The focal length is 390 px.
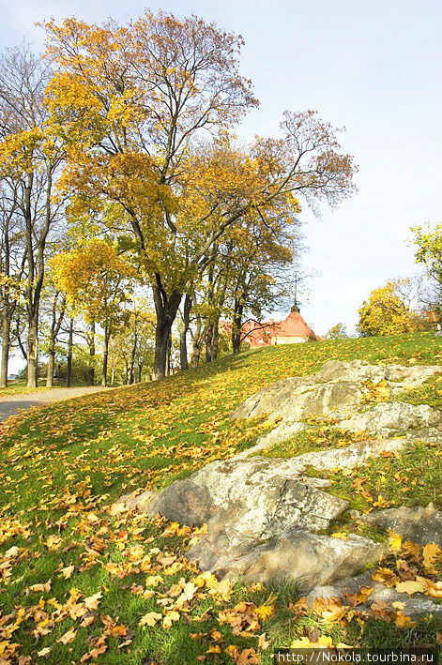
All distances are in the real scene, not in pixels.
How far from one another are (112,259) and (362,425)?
13.9 m

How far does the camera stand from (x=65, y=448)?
8680 millimetres

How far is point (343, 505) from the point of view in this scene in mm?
4246

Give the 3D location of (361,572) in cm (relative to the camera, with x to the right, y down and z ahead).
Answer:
(123, 210, 343)

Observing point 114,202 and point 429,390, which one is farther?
point 114,202

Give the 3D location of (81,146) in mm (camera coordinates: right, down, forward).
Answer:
(-6050, -8039, 16953)

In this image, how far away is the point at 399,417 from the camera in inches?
232

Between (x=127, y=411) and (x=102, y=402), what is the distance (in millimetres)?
2500

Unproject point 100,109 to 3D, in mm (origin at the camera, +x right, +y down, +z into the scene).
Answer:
(-5236, -9735, 17078)

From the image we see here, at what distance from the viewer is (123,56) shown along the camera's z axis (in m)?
17.9

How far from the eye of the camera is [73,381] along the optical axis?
4678 cm

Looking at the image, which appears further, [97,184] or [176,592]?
[97,184]

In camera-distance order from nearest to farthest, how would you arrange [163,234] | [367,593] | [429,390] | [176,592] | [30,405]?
[367,593], [176,592], [429,390], [30,405], [163,234]

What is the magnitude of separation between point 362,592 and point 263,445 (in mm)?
3666

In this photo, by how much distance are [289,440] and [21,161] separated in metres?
18.7

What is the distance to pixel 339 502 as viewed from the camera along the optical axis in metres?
4.29

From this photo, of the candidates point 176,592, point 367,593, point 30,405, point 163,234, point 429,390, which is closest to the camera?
point 367,593

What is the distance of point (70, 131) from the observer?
1694cm

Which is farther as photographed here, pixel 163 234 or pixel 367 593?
pixel 163 234

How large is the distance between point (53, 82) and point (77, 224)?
30.6 ft

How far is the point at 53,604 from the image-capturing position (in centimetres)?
384

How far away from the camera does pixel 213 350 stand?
96.1 feet

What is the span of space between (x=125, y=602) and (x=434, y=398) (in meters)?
5.34
